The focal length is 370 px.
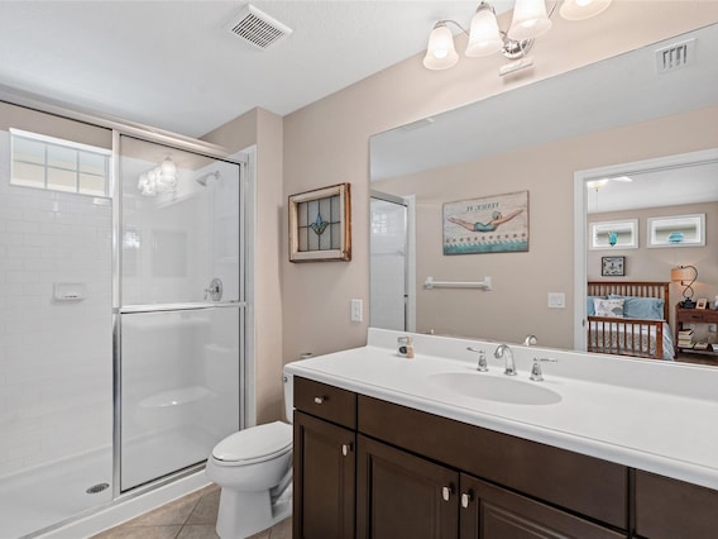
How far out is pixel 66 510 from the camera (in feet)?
6.41

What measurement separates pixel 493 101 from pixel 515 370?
3.68 feet

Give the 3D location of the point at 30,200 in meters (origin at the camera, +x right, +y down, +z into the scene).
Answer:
(-2.03, -0.43, 2.33)

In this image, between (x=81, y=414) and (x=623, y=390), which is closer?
(x=623, y=390)

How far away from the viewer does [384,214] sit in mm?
1975

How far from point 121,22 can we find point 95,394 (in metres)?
2.27

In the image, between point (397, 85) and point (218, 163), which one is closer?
point (397, 85)

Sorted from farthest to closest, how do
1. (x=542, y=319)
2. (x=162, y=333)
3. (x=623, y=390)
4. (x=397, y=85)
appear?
1. (x=162, y=333)
2. (x=397, y=85)
3. (x=542, y=319)
4. (x=623, y=390)

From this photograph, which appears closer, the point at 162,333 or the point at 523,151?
the point at 523,151

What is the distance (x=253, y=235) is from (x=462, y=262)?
145 cm

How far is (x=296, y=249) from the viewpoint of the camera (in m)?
2.44

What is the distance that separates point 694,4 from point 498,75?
2.05ft

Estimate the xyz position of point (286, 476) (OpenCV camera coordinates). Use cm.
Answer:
(-38, 110, 197)

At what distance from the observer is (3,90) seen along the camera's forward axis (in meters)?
1.63

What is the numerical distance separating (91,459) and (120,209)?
1664mm

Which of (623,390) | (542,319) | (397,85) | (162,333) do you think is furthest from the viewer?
(162,333)

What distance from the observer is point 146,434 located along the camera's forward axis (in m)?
2.25

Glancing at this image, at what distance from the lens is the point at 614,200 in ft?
4.25

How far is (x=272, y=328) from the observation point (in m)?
2.55

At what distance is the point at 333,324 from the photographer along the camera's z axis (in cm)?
225

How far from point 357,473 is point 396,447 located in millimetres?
220

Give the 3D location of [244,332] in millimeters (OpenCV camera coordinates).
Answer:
(-784, 430, 2555)

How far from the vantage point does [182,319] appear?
2.41 meters
